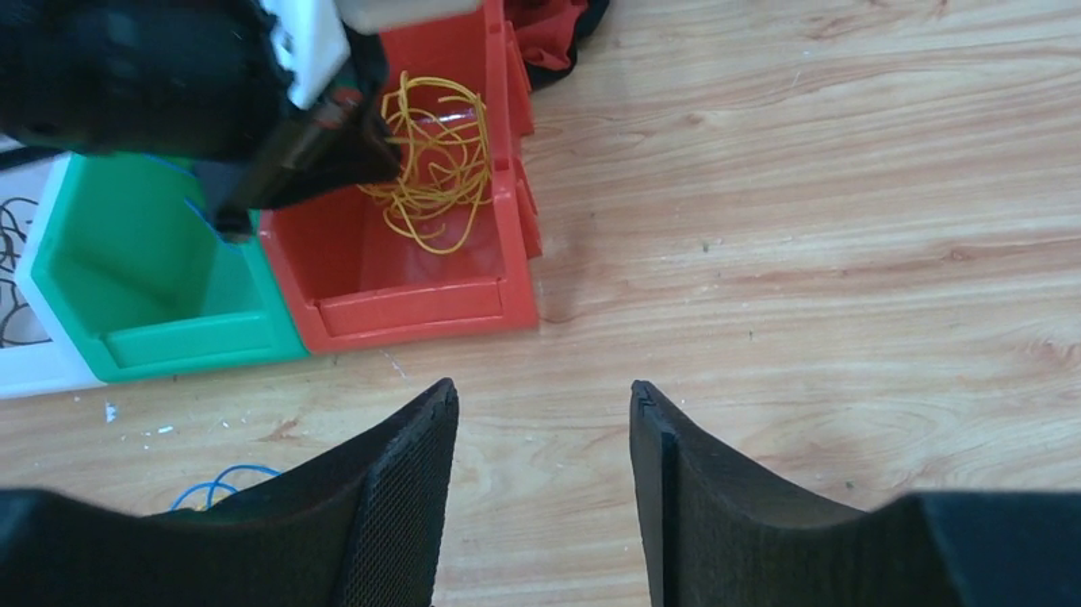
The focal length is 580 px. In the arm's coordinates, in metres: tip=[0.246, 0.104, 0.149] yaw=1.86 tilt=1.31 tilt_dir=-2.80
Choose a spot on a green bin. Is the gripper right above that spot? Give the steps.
Green bin: at (165, 300)
Spot straight below the gripper: (609, 486)
Offset right in the picture ~ -0.263 m
Offset up in the picture ~ 0.112 m
Picture right, in the arm's axes = (cos(yaw), sin(yaw)) = (cos(1.86), sin(1.86)) = (-0.285, 0.958)
Picture up, in the arm's axes = (-sin(yaw), cos(yaw)) = (-0.958, -0.285)
Move = offset right * picture right + offset up * picture up = -0.263 * (-0.285, 0.958) + 0.112 * (-0.958, -0.285) = (-0.032, -0.284) m
Goal = tip + move = (0.246, 0.104) + (-0.032, -0.284) = (0.214, -0.180) m
Length of the move = sqrt((-0.032)**2 + (-0.284)**2) = 0.286 m
Lined up (within 0.02 m)? 0.286 >= 0.02, so no
